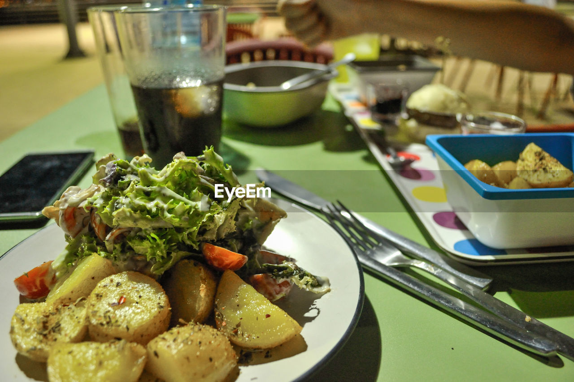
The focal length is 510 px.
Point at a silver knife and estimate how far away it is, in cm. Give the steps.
Position in the image: (377, 229)
Edge pixels: (255, 172), (489, 284)
Apparent size = sqrt((489 - 255)**2 + (284 - 172)**2) = 259 px
Actual size ~ 17.9 cm
Distance = focal length * actual size / apparent size = 510 * 17.9 / 259 = 35.2 cm
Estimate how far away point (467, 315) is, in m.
0.28
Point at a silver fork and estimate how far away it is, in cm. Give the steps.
Position in the image: (430, 292)
Edge pixels: (323, 212), (568, 357)
Apparent size = sqrt((568 - 323)**2 + (357 - 212)**2) = 285 px
Actual size ~ 16.8 cm
Distance = focal length * actual size / apparent size = 510 * 16.8 / 285 = 30.1 cm
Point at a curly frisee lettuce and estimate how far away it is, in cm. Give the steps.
Position in the image: (166, 216)
Edge pixels: (47, 208), (327, 281)
Apparent size = sqrt((327 - 47)**2 + (281 - 208)**2) = 289 px
Actual size ~ 16.3 cm
Distance = focal length * actual size / apparent size = 510 * 16.3 / 289 = 28.8 cm
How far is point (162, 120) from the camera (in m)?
0.42
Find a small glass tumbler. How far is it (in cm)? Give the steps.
Position in the image: (176, 75)
Edge pixels: (168, 6), (186, 154)
Apparent size = sqrt((186 - 168)**2 + (154 - 6)**2) = 149 px
Actual size ~ 12.5 cm
Distance = focal length * actual size / apparent size = 510 * 12.5 / 149 = 42.8 cm
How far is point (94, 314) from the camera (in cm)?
24.5
